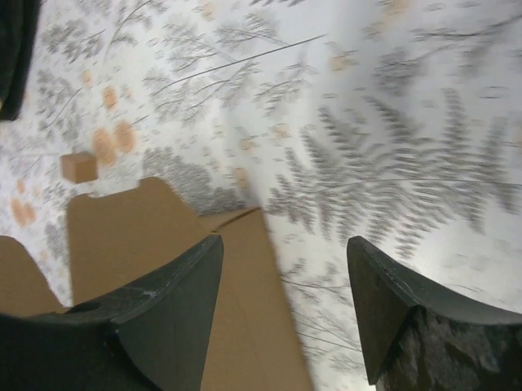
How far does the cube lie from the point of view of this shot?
Looks like 35.4 cm.
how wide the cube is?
I'd estimate 3.4 cm.
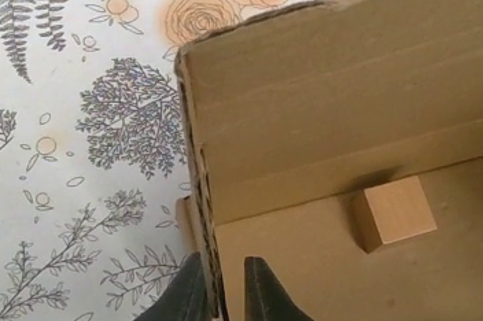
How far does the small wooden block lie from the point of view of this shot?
Looks like 25.0 cm.
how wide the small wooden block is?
I'd estimate 3.3 cm.
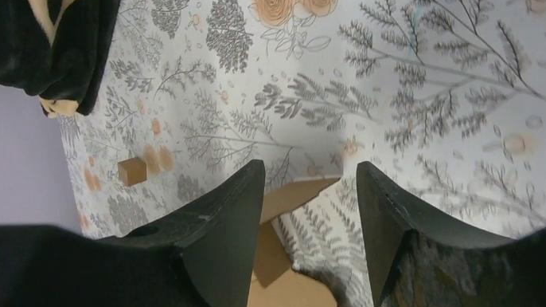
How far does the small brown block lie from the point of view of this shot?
Looks like 42.5 cm.
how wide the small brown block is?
I'd estimate 3.6 cm.
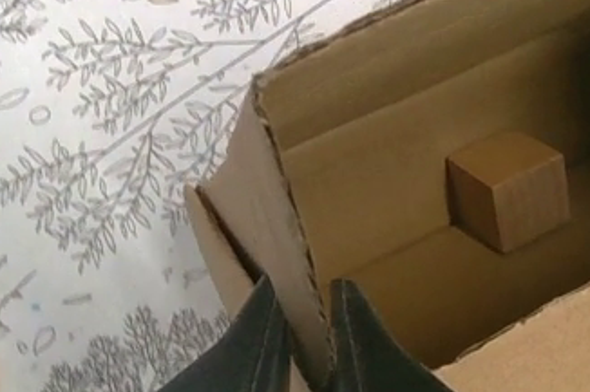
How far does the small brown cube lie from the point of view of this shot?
Looks like 22.7 cm.
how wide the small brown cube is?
I'd estimate 3.6 cm.
